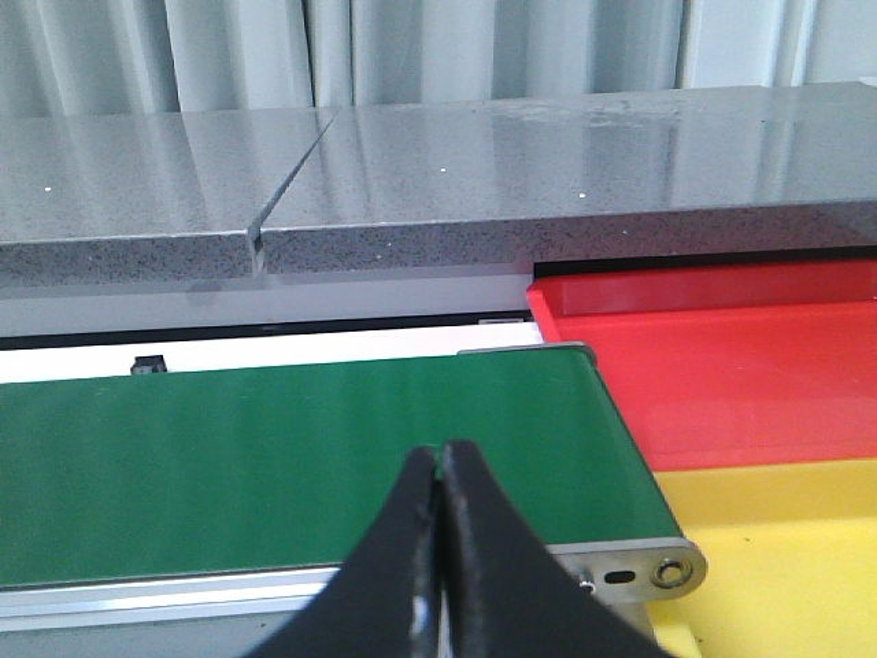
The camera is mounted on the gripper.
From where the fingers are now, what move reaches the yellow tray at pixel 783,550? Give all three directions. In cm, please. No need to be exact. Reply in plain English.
16 centimetres to the right, 15 centimetres down and 16 centimetres forward, relative to the hand.
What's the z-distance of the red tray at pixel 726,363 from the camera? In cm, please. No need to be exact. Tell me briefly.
I'd say 48 centimetres.
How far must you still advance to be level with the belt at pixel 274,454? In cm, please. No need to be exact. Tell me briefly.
Something like 16 centimetres.
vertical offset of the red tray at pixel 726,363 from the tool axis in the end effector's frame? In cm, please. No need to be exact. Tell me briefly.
Go 13 centimetres down.
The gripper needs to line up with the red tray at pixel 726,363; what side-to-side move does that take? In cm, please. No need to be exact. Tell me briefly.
Probably 21 centimetres to the right.
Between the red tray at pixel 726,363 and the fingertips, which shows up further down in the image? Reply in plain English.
The fingertips are further down in the image.
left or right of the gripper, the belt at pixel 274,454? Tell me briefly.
Looks like left.
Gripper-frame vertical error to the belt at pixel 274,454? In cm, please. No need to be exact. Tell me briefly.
Move 9 centimetres down.
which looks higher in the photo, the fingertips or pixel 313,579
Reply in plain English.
In the photo, the fingertips appear higher than pixel 313,579.
